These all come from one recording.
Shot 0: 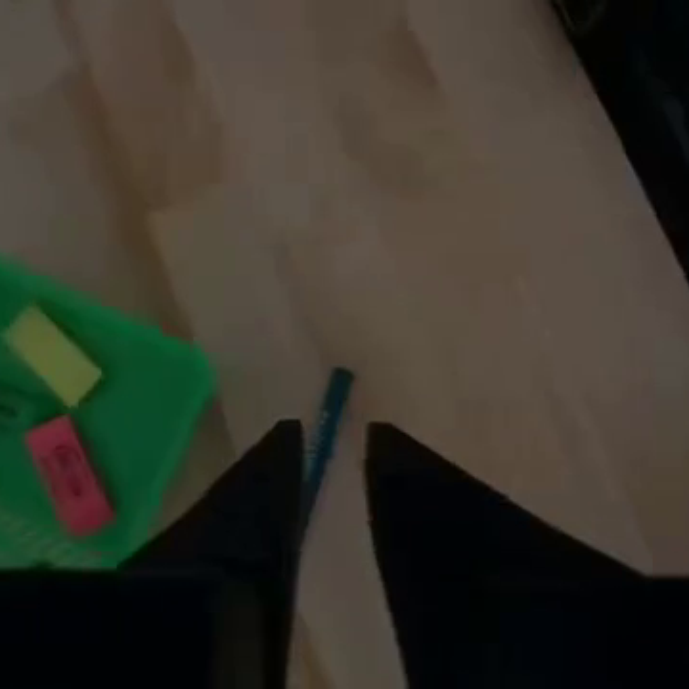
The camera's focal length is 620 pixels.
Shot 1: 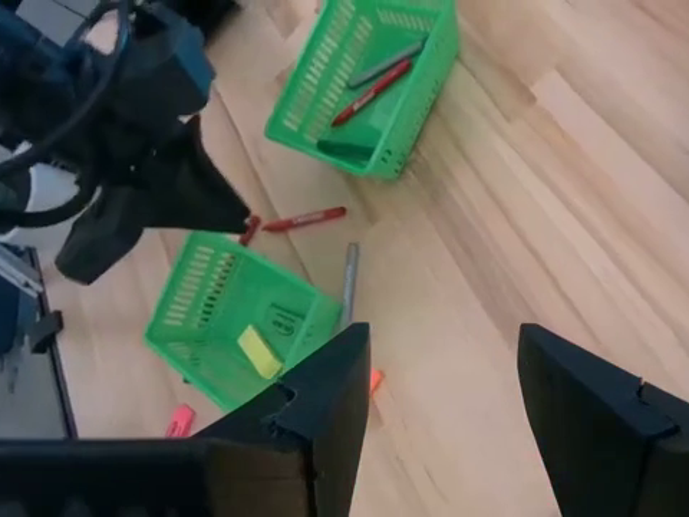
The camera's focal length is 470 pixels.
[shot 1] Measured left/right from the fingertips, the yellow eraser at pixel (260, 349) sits 13cm to the left.
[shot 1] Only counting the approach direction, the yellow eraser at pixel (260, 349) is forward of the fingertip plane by 25cm.
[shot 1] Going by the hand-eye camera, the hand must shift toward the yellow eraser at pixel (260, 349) down.
